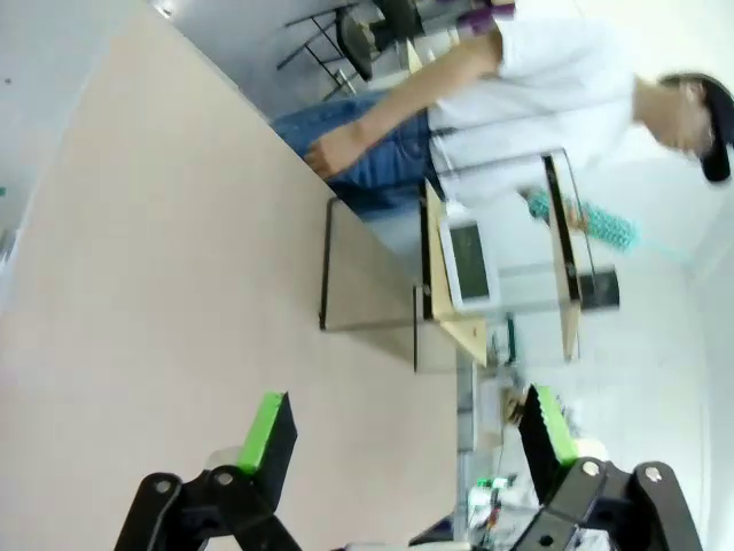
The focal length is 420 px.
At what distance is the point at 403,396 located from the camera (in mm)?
822

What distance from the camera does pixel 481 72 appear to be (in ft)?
2.24

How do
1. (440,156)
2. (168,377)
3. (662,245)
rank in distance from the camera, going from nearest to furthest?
(168,377) < (440,156) < (662,245)

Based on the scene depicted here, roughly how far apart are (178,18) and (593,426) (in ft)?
13.30

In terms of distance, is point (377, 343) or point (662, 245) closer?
point (377, 343)

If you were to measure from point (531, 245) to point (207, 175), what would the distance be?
301.1 cm

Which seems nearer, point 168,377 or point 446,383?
point 168,377

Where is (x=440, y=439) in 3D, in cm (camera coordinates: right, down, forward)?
(19.5, 41.4, 102.9)

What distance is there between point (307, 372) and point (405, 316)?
15.60 inches

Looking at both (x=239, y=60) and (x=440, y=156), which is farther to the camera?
(x=239, y=60)

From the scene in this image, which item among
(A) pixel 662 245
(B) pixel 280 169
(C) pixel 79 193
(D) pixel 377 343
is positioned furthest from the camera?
(A) pixel 662 245

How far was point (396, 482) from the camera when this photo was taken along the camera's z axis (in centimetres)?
73.5

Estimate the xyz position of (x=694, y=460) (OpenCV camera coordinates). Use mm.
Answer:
(2898, 1584, 2589)

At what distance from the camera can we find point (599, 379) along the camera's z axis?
3281 mm

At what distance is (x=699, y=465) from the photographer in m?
2.55

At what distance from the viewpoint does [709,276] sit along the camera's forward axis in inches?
107.27

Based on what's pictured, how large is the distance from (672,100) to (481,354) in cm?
69.3

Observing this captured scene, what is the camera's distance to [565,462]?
0.303 ft

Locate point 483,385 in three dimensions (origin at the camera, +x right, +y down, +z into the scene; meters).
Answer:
(0.621, 0.551, 2.112)

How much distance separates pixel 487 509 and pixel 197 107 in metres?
2.20

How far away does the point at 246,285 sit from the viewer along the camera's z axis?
1.435 feet

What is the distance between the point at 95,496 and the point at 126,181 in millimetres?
255

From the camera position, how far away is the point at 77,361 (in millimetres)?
245
